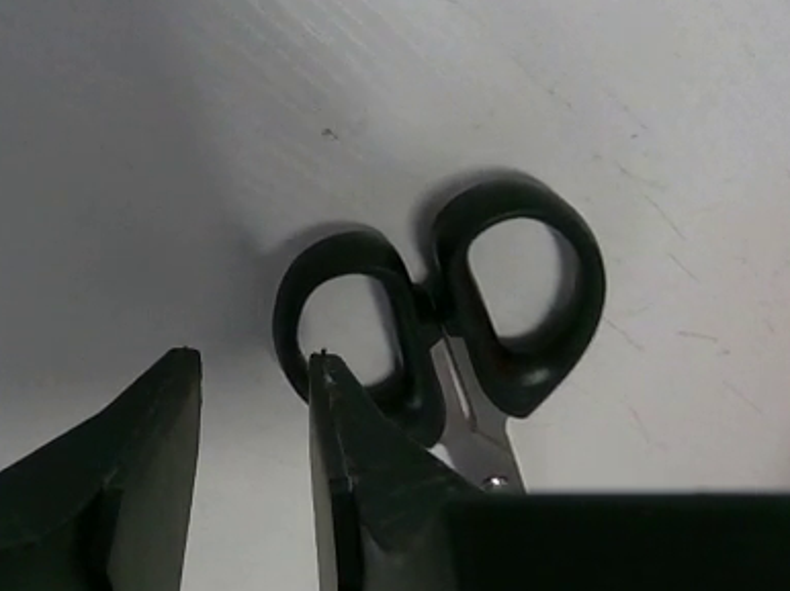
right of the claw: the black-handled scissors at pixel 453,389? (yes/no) yes
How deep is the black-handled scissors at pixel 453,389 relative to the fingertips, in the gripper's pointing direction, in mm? 13
